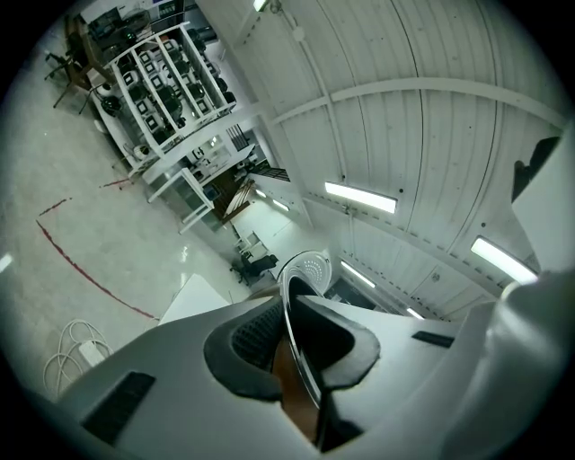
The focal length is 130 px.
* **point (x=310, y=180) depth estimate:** 323.7 centimeters
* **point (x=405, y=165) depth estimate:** 126.7 centimeters
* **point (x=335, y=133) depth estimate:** 171.0 centimeters
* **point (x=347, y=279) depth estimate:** 468.6 centimeters
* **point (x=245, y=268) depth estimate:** 319.8 centimeters
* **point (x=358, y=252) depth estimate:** 347.6 centimeters
